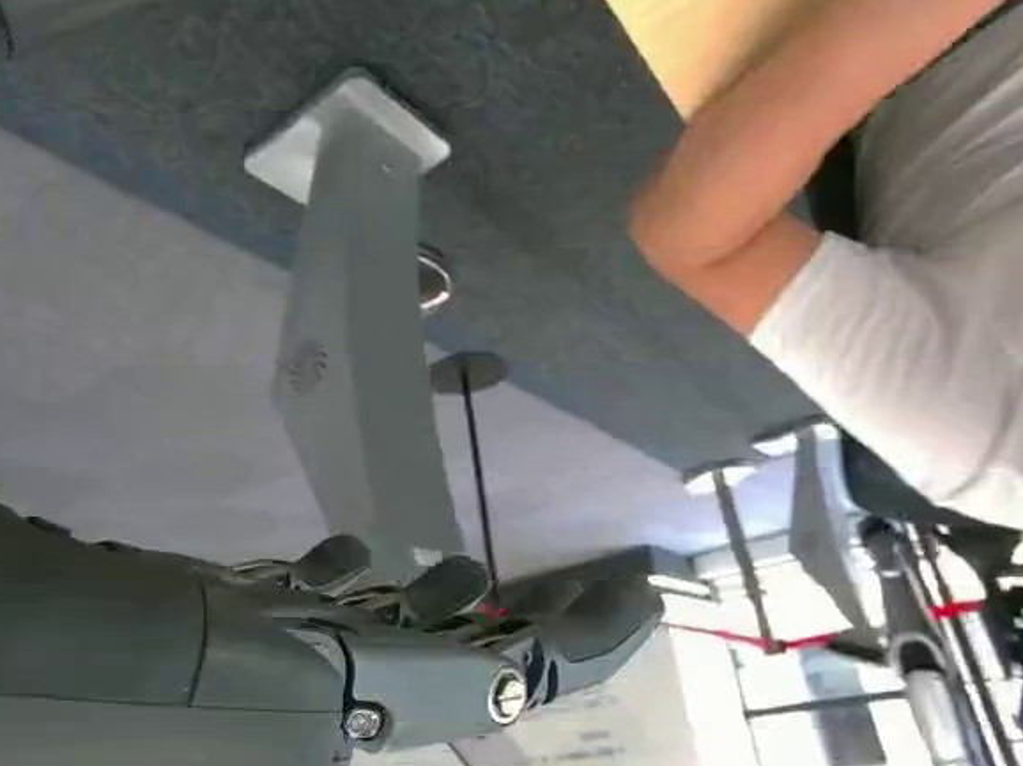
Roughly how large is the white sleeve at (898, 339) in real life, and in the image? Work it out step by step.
Physical size ≈ 18.9 cm
Edge pixels: (808, 264), (1005, 429)
Size in the image = √((1005 − 808)² + (429 − 264)²) = 257 px
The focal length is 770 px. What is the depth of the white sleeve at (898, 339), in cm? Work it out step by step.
Depth = focal length × physical size ÷ size in the image = 770 × 18.9 ÷ 257 = 56.6 cm
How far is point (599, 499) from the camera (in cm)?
408.8
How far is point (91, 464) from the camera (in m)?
2.81
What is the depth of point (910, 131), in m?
0.67
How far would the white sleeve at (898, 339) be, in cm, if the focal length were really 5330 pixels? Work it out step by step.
Depth = focal length × physical size ÷ size in the image = 5330 × 18.9 ÷ 257 = 392.0 cm
